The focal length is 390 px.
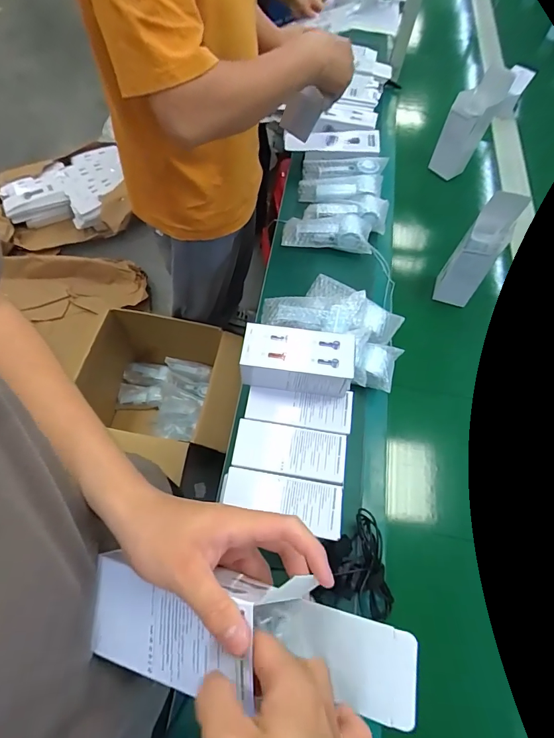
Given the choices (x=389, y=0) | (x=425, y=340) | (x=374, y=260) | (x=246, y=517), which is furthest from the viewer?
(x=389, y=0)

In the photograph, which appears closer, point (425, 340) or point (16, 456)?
point (16, 456)

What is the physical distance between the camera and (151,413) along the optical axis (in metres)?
1.49

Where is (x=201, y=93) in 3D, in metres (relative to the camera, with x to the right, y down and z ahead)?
(-0.101, -0.370, 0.521)

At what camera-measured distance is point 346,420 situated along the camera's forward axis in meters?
0.61

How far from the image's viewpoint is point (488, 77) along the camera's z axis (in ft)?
3.23

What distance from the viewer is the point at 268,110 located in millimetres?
555

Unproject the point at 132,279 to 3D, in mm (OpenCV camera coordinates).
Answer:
(-674, -417, 1817)

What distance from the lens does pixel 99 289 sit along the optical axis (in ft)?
5.92

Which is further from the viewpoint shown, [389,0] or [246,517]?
[389,0]

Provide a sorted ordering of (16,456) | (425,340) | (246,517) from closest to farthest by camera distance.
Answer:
(16,456) → (246,517) → (425,340)

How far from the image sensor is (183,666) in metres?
0.27

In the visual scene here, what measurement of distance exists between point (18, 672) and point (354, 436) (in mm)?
593

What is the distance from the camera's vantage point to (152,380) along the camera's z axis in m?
1.55

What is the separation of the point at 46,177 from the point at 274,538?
2312mm

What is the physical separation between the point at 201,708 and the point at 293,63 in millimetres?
713

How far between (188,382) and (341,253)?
845 mm

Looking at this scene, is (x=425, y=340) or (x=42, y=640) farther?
(x=425, y=340)

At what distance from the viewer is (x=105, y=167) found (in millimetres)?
1981

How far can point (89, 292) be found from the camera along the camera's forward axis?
5.905 ft

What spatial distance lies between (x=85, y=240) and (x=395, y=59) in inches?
63.11

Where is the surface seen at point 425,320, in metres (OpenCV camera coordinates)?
(0.410, -0.134, 1.072)

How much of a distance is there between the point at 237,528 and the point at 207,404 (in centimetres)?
93.0
